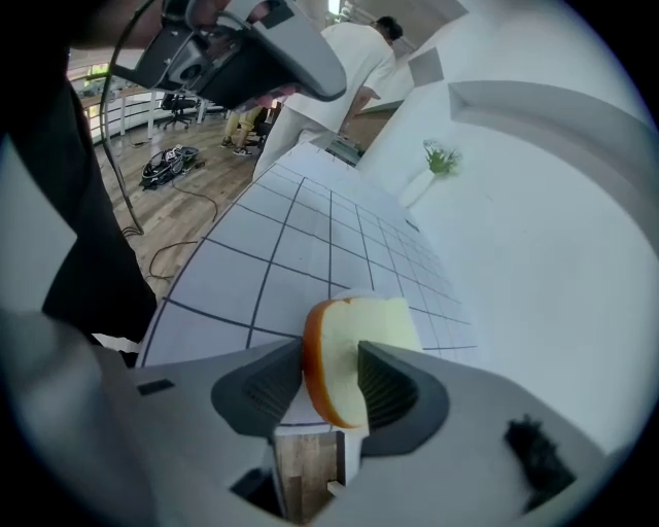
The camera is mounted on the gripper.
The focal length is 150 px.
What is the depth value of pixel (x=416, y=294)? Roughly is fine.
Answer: 262 millimetres
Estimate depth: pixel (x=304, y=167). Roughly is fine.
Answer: 351 millimetres
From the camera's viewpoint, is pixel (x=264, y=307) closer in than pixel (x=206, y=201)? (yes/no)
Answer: Yes
